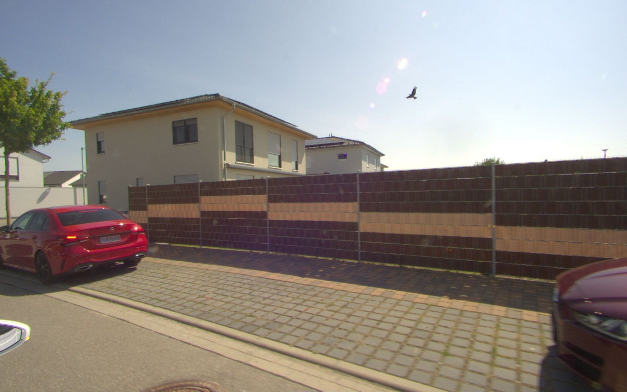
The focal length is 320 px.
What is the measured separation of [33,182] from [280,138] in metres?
29.4

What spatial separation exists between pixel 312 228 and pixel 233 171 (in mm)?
10166

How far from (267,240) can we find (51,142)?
7.59 metres

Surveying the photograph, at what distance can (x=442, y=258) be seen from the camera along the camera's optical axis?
19.4ft

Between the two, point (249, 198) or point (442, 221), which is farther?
point (249, 198)

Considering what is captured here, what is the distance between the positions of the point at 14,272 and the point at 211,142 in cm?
976

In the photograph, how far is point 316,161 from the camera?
3265cm

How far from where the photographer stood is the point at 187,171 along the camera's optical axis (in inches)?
646

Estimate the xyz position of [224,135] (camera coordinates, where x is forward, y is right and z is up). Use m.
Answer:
(15.85, -4.43, 3.16)

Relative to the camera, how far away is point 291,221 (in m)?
7.76

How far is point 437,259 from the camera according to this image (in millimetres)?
5956

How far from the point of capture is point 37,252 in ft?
20.5

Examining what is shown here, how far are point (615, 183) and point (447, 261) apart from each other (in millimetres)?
2609

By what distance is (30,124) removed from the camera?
8808mm

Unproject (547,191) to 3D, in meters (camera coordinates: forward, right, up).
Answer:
(5.01, 3.64, 0.16)

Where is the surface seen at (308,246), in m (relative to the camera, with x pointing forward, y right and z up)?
(7.49, -0.12, -1.01)

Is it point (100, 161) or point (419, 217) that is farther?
point (100, 161)

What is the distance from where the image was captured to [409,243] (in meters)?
6.26

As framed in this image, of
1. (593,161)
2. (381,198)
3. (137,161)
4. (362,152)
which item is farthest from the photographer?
(362,152)

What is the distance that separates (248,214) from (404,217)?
417cm

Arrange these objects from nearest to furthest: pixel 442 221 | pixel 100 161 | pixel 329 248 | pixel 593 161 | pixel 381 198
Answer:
pixel 593 161, pixel 442 221, pixel 381 198, pixel 329 248, pixel 100 161

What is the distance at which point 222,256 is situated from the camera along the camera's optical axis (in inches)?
312
